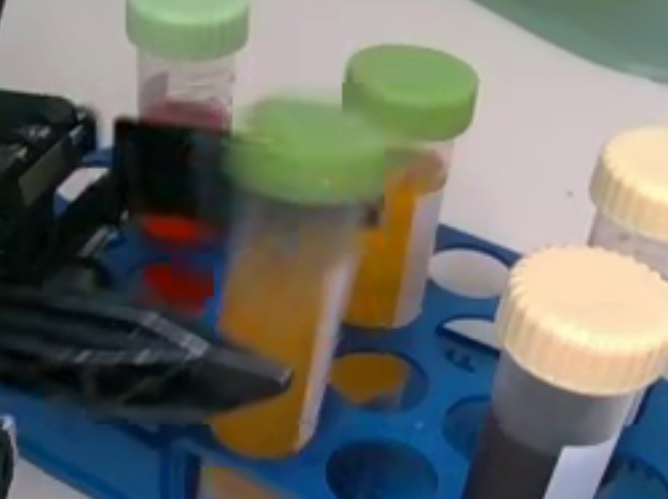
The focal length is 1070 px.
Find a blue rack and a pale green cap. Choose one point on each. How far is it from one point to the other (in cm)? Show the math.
Blue rack: at (380, 476), depth ≈ 27.3 cm
Pale green cap: at (183, 14), depth ≈ 28.5 cm
Offset in the image plane ≈ 13.3 cm
Depth offset = 28.5 - 27.3 = 1.2 cm
Distance = √(offset in the image plane² + depth offset²) = √(13.3² + 1.2²) = 13.4 cm
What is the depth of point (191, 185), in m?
0.307
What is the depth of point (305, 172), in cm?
21.6
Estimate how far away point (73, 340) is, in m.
0.243
